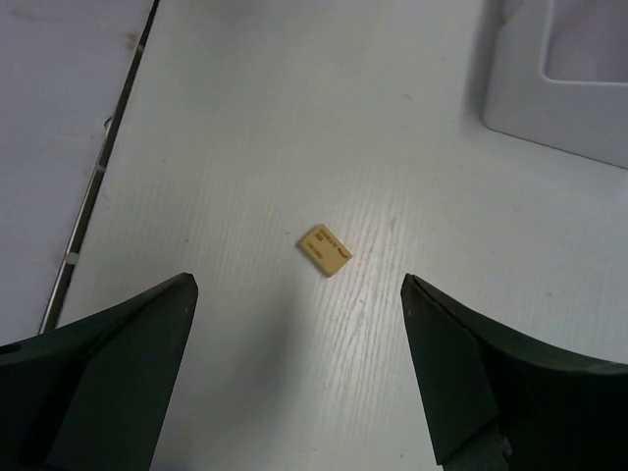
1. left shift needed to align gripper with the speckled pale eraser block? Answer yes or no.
No
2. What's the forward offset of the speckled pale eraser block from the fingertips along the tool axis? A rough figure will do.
For the fingertips to be even with the speckled pale eraser block, the arm must advance 84 millimeters.
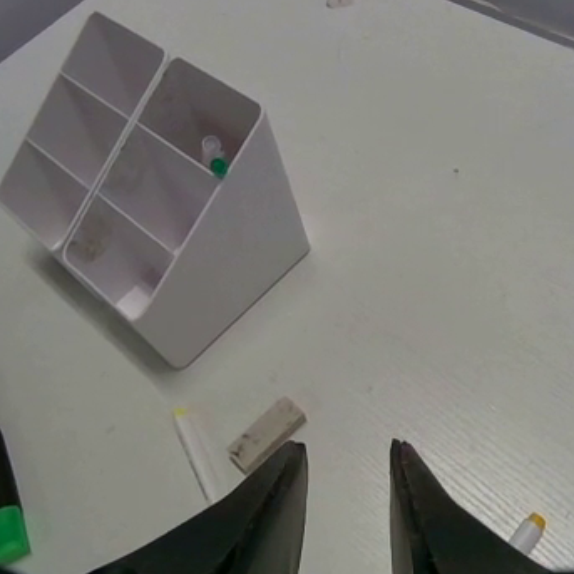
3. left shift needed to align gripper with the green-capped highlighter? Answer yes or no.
Yes
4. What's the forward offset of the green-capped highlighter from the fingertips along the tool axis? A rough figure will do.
For the fingertips to be even with the green-capped highlighter, the arm must advance 108 millimeters.
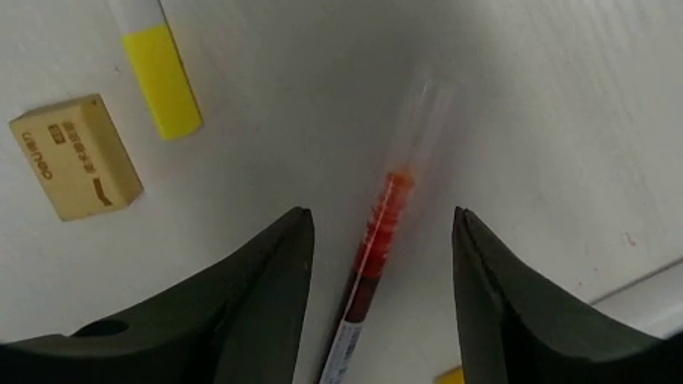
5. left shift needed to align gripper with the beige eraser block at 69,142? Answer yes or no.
Yes
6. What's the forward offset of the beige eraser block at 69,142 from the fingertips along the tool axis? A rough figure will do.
For the fingertips to be even with the beige eraser block at 69,142, the arm must advance 22 millimeters.
